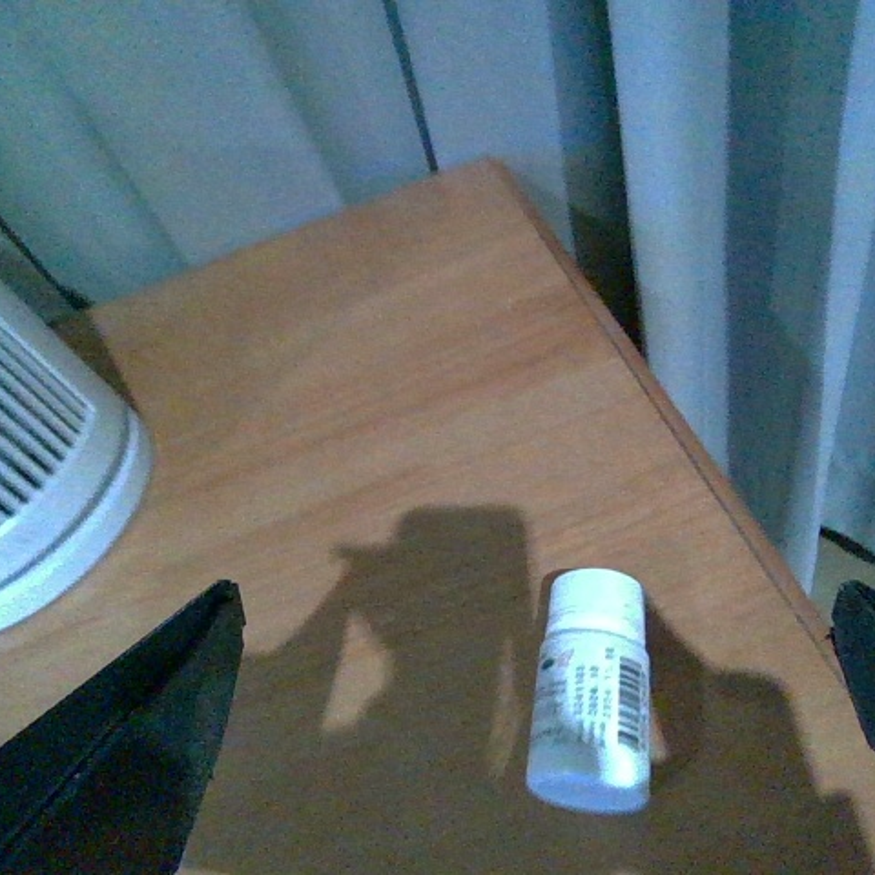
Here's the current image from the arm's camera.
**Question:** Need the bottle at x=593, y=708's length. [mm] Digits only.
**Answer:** 62

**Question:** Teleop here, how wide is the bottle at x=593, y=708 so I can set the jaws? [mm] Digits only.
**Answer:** 29

